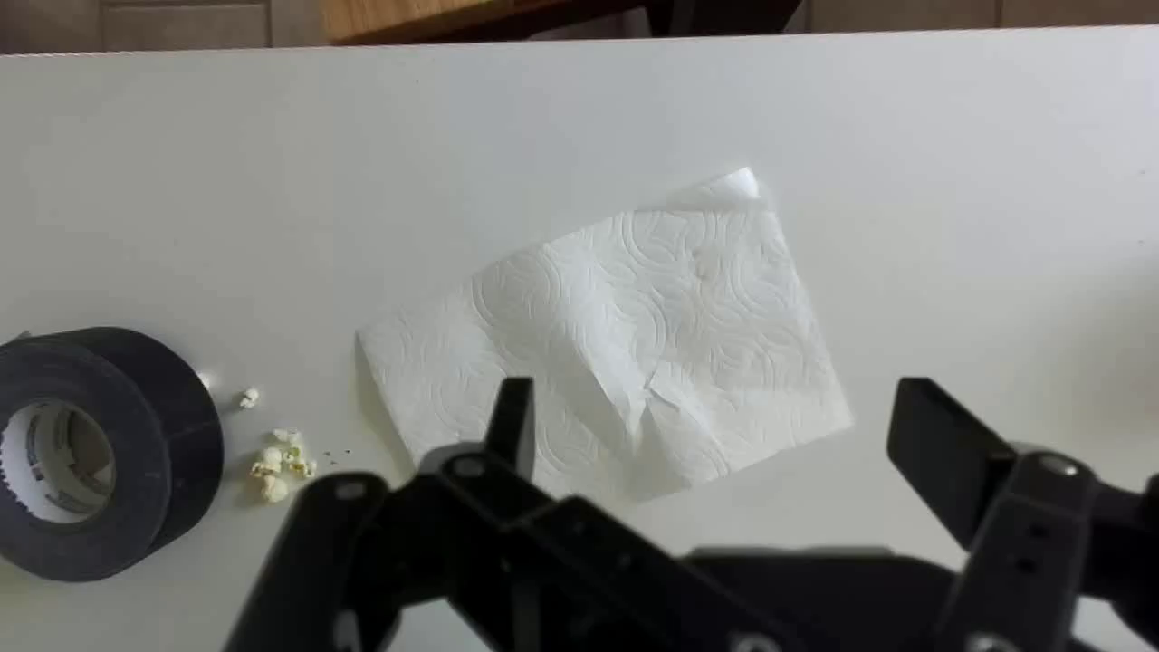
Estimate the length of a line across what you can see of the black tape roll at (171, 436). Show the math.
Real size ≈ 15.4 cm
Edges: (112, 327), (112, 576)
Size in the image = 576 − 327 = 249 px
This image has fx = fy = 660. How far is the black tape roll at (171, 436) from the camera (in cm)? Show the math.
Distance = focal length × real size ÷ size in the image = 660 × 15.4 ÷ 249 = 40.8 cm
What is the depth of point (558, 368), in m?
0.433
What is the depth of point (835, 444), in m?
0.429
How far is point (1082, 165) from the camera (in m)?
0.404
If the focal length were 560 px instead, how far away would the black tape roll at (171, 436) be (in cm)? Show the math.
Distance = focal length × real size ÷ size in the image = 560 × 15.4 ÷ 249 = 34.6 cm
